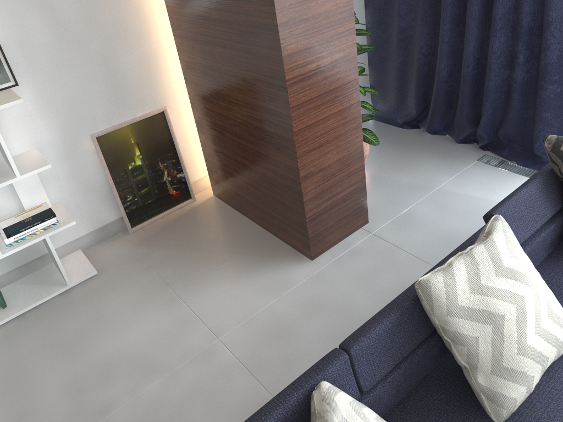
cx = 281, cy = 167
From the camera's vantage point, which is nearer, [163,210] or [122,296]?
[122,296]

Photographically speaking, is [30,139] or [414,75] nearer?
[30,139]

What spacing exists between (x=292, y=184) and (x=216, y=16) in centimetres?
92

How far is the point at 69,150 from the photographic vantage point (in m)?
2.81

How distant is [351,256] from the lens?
2651mm

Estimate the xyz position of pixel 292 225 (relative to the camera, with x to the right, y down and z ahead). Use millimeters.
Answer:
(59, 316, 2674)

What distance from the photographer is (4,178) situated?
2403 millimetres

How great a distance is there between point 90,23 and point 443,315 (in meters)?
2.33

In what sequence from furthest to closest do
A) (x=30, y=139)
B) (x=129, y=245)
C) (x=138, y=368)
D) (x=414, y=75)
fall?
(x=414, y=75), (x=129, y=245), (x=30, y=139), (x=138, y=368)

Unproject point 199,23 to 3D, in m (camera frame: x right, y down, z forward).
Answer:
(-0.43, -0.76, 2.56)

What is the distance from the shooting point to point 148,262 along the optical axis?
2863mm

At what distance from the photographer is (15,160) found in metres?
2.58

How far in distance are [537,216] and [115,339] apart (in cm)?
199

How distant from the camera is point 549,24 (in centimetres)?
274

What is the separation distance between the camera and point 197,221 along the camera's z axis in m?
3.16

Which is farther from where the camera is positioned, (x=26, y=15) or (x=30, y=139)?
(x=30, y=139)

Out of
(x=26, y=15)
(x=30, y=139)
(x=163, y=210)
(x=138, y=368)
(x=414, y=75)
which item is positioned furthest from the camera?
(x=414, y=75)

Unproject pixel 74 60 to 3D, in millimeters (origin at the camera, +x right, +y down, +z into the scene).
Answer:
(-1144, -594, 2683)

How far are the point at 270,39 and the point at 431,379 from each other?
146cm

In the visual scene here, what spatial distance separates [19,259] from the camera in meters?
2.83

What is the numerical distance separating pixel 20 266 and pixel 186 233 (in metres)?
0.97

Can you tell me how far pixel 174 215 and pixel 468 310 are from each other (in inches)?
87.8

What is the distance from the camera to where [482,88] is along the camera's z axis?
3327 mm
